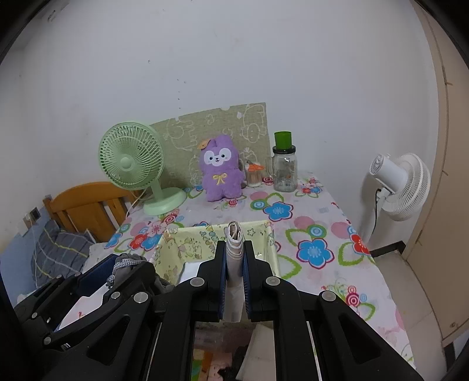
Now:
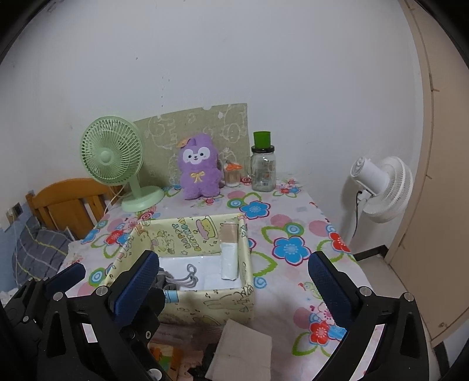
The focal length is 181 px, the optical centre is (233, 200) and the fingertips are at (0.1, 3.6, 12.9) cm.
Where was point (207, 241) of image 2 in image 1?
[234, 247]
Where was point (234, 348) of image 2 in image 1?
[263, 351]
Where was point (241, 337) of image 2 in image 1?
[270, 340]
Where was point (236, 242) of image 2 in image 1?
[264, 249]
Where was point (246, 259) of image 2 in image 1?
[275, 267]
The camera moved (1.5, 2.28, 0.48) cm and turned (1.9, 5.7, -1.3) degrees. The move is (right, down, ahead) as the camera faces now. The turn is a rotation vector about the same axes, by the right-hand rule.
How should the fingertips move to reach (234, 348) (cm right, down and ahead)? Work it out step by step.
Match in image 1: (263, 351)
Lens distortion: too large to triangulate
Estimated depth: about 14.9 cm
Right of the camera: about 0.2 cm
Down from the camera: about 16.1 cm
Offset = (right, down, depth) - fingertips = (0.2, 16.1, 14.9) - (0.1, 3.6, 12.9) = (0.1, 12.5, 2.0) cm
Would closing now pinch that exact spot? no
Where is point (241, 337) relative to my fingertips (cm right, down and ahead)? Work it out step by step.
Match in image 1: (270, 340)
Lens distortion: too large to triangulate
Estimated depth: about 16.8 cm
Right of the camera: about 1.0 cm
Down from the camera: about 16.0 cm
Offset = (right, down, depth) - fingertips = (1.0, 16.0, 16.8) - (0.1, 3.6, 12.9) = (0.9, 12.4, 3.9) cm
Would closing now pinch that exact spot? no
